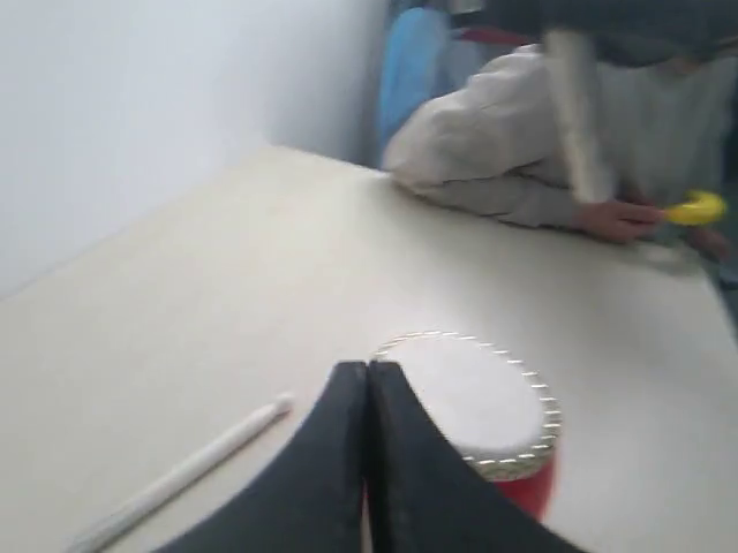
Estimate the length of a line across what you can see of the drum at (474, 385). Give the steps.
Actual size ≈ 11.9 cm
Opposite edges: (427, 332), (552, 473)
Apparent size = √((552 - 427)² + (473 - 332)²) = 188 px
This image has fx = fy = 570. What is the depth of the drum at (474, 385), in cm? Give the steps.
Distance from the camera = focal length · actual size / apparent size = 570 · 11.9 / 188 = 36.1 cm
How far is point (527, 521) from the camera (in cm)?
6.6
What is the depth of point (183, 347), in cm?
50.9
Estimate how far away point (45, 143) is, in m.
0.54
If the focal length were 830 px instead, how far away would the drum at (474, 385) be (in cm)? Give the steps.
Distance from the camera = focal length · actual size / apparent size = 830 · 11.9 / 188 = 52.5 cm
